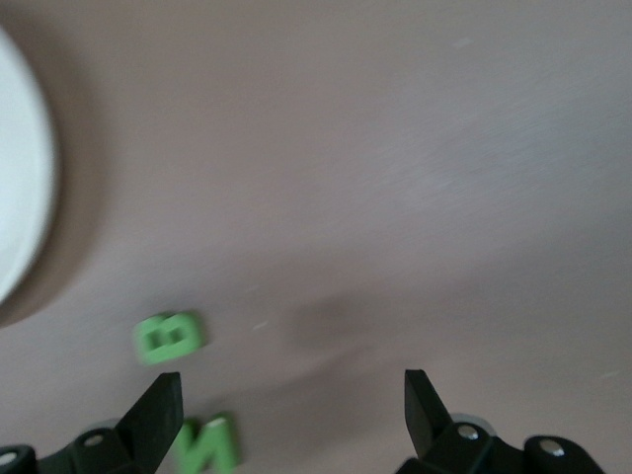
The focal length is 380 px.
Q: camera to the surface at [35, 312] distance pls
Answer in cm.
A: 21.9
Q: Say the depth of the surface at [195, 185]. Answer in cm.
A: 21.1
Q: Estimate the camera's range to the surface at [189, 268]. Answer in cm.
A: 21.3
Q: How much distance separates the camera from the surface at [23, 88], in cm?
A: 20.2
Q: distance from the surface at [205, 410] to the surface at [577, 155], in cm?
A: 24.3
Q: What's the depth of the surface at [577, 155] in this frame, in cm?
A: 19.7
